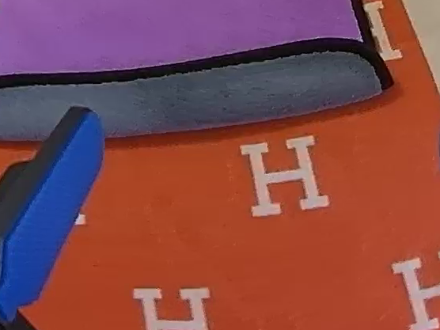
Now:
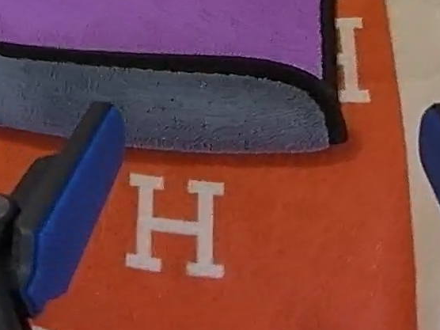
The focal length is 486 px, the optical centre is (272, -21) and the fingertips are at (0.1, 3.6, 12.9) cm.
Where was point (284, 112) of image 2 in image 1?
[346, 72]
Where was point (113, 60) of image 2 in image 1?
[211, 64]
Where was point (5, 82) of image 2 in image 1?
[125, 101]
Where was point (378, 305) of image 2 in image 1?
out of view
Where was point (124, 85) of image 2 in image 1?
[224, 80]
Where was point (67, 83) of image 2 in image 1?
[179, 88]
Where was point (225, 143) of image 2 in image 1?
[308, 105]
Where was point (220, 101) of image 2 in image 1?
[299, 75]
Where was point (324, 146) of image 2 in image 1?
[379, 92]
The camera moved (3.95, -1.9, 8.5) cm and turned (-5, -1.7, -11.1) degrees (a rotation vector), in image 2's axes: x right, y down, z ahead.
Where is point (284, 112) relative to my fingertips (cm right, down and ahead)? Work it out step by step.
In image 1: (346, 72)
Lens distortion: small
Without the rotation = (346, 72) rotated by (5, 1.7, 11.1) degrees = (345, 43)
Parallax in y = 43 - 112 = -69 px
Pixels from centre = 43 - (-21) = 64 px
Depth = (focal length × move down - pixels from centre × move ahead) / parallax = (486 × (-1.9) - 64 × 8.5) / (-69) = (-923.4 - 544) / (-69) = -1467.4 / (-69) = 21.3 cm
Right of the camera ≈ 0.6 cm
Down from the camera ≈ 6.0 cm
Offset = (right, down, depth) - fingertips = (0.6, 6.0, 21.3) - (0.1, 3.6, 12.9) = (0.5, 2.4, 8.4) cm
Between the fingers? no
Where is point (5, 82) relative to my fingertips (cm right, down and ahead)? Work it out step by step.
In image 1: (125, 101)
Lens distortion: too large to triangulate
Depth by eye ≈ 21.5 cm
Right of the camera ≈ -13.5 cm
Down from the camera ≈ 5.2 cm
Offset = (right, down, depth) - fingertips = (-13.5, 5.2, 21.5) - (0.1, 3.6, 12.9) = (-13.6, 1.6, 8.6) cm
Between the fingers? no
